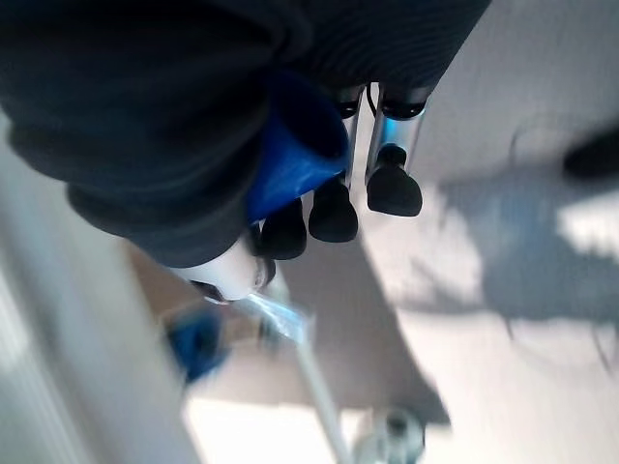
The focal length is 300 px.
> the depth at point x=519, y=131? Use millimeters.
441 mm
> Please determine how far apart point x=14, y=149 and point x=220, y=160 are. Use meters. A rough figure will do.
0.04 m
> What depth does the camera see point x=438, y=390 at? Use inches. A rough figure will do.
23 in
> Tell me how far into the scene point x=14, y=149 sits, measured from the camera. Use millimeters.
55 mm
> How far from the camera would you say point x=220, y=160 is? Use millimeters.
62 mm
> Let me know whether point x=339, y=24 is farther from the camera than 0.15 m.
nope
